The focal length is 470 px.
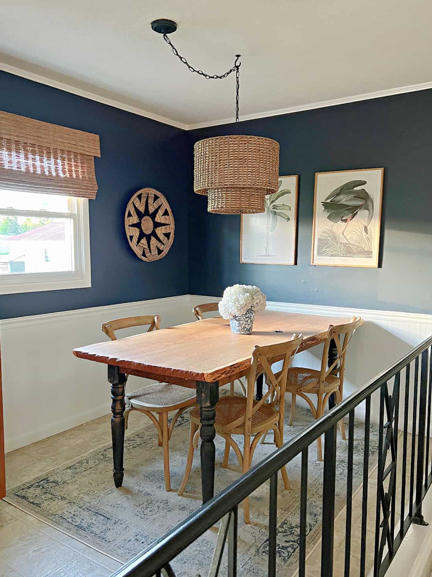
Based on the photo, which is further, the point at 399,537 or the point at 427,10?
the point at 427,10

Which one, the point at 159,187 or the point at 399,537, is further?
the point at 159,187

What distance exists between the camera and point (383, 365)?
389 cm

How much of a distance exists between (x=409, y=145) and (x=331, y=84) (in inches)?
30.3

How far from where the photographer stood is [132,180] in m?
4.22

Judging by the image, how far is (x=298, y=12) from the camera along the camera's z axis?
2412 millimetres

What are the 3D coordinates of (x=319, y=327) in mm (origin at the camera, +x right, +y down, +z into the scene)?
(752, 282, 3424)

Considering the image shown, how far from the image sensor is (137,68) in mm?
3202

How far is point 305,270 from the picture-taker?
4220mm

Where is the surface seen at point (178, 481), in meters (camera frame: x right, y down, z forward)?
(-0.23, 1.17, 2.86)

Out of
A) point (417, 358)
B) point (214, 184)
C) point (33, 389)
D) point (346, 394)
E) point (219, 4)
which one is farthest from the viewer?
point (346, 394)

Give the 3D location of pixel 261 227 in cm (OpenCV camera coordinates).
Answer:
(43, -57, 444)

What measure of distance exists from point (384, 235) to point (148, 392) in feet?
7.37

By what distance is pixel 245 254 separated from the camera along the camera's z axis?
456cm

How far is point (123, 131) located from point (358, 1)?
2.34 meters

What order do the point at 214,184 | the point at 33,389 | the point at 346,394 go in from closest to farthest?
1. the point at 214,184
2. the point at 33,389
3. the point at 346,394

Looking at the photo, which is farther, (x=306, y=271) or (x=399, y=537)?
(x=306, y=271)

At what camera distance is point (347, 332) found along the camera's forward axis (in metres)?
3.22

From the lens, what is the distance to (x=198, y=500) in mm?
2653

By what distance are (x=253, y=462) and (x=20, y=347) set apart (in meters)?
1.82

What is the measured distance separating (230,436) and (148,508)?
609 mm

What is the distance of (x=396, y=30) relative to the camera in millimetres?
2605

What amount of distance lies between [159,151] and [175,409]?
8.86 ft
